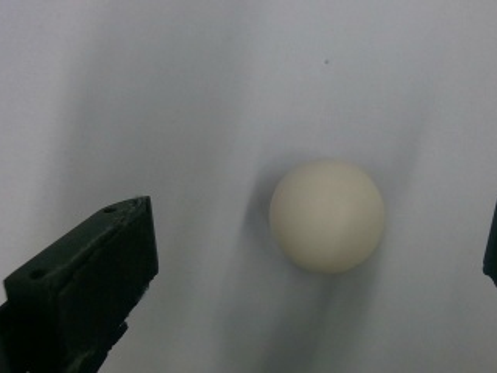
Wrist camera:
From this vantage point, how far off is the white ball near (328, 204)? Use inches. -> 4.0 inches
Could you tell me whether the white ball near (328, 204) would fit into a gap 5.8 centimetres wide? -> yes
